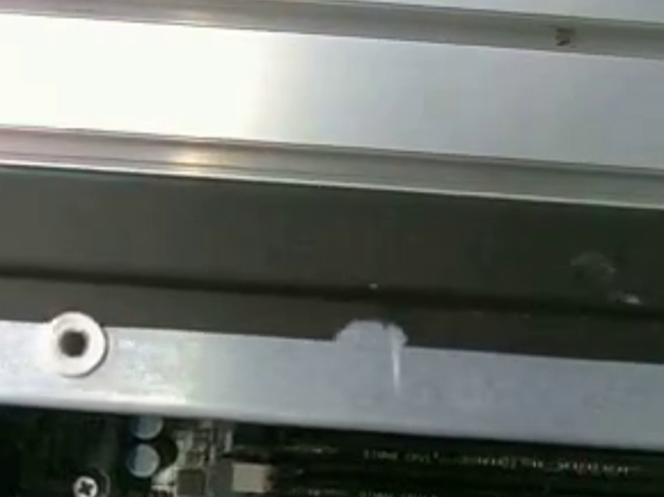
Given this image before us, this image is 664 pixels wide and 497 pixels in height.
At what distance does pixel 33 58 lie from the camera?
0.254 m

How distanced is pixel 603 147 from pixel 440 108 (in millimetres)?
45

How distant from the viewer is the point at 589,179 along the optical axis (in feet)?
0.797

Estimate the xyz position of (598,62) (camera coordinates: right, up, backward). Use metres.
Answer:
(0.073, 0.050, -0.246)

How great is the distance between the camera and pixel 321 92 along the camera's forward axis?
249mm

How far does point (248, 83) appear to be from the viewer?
25.0 centimetres

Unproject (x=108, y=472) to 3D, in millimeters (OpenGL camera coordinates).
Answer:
(-53, -54, -220)

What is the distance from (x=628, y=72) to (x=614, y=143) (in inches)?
0.80

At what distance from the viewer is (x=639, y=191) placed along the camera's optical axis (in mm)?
242

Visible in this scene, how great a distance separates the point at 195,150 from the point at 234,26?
0.036 metres

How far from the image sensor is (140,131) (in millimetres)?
249

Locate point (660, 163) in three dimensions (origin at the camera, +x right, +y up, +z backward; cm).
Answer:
(8.9, 2.3, -24.1)

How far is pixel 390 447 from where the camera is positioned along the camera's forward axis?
0.213m

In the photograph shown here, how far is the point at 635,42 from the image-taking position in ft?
0.813

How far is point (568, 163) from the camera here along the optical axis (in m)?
0.243
